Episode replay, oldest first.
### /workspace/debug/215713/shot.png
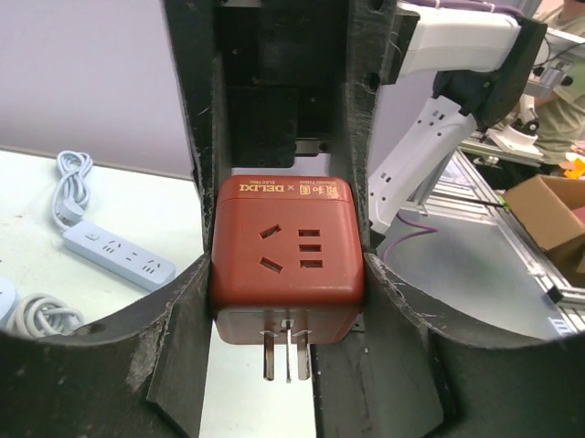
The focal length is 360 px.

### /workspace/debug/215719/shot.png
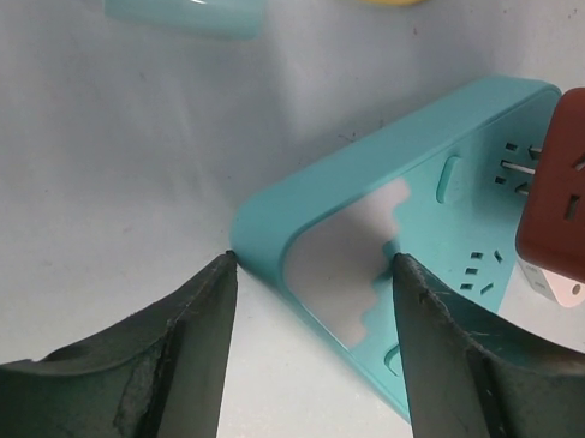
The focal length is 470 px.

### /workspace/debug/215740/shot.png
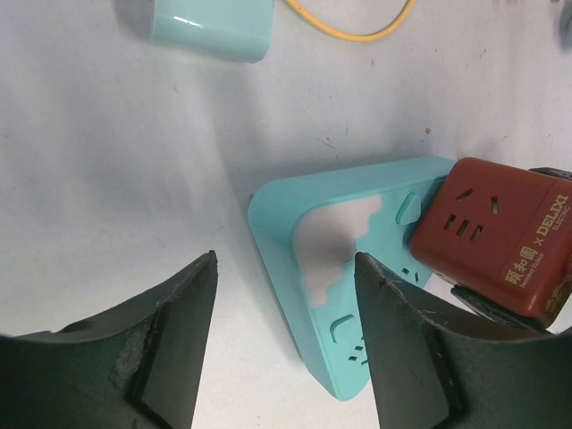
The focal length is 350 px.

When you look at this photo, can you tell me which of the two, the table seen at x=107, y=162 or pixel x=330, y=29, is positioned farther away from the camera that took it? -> Pixel x=330, y=29
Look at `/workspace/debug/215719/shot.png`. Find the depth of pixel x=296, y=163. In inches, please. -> 6.9 in
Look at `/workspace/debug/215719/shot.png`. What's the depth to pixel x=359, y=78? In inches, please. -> 6.9 in
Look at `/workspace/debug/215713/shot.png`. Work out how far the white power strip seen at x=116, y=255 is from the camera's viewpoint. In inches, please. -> 20.2 in
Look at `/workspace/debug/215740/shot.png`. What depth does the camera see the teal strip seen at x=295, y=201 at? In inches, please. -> 5.3 in
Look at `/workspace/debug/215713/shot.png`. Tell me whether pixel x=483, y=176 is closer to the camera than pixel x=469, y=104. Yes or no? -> No
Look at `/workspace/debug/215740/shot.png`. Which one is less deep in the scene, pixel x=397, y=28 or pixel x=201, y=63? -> Pixel x=201, y=63
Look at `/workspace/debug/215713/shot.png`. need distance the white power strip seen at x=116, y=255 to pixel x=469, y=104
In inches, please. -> 20.3 in
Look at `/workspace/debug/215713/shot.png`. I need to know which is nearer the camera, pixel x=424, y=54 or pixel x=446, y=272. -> Pixel x=424, y=54
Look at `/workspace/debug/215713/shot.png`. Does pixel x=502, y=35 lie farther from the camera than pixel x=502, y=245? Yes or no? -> No
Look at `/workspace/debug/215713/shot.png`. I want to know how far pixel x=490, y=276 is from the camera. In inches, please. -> 28.8 in
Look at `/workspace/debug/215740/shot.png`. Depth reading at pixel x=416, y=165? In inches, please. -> 7.3 in
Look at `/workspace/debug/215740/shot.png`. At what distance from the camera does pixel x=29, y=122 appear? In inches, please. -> 5.1 in
